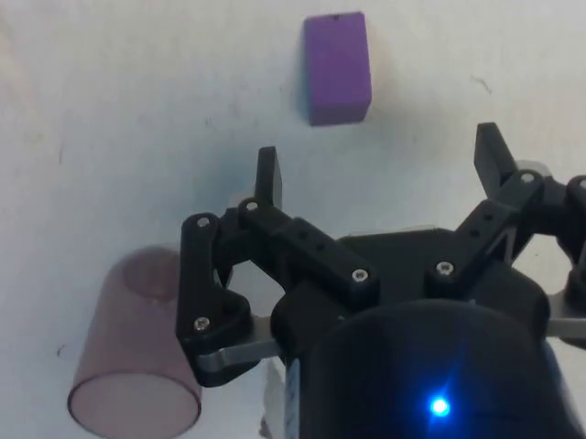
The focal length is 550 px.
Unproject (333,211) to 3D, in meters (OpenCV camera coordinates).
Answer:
(0.024, -0.011, 0.347)

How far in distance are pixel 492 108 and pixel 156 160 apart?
0.616 feet

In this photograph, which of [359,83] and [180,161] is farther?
[180,161]

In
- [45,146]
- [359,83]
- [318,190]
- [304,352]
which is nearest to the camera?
[304,352]

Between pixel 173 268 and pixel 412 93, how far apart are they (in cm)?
18.1

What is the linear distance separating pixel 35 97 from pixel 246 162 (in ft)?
0.369

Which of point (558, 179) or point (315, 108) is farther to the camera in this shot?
point (558, 179)

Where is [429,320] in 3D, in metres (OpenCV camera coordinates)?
(0.028, 0.019, 0.116)

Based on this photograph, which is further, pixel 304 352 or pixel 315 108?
pixel 315 108

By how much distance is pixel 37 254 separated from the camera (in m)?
0.352

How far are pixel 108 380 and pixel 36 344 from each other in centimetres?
15.7

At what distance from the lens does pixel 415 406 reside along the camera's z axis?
10.1 cm

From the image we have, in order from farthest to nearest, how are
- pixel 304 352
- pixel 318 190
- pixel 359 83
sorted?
pixel 318 190 > pixel 359 83 > pixel 304 352

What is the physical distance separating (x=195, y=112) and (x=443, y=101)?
133mm

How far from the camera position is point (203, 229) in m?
0.174

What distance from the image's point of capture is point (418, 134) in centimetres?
31.4

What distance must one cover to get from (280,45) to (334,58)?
0.029 meters

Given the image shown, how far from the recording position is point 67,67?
27.5cm

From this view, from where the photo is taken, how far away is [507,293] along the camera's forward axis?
134 millimetres

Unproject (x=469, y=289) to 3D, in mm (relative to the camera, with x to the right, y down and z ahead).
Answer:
(42, 15, 135)

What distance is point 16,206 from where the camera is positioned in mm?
326

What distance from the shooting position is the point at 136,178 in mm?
319

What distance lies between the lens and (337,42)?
264 millimetres
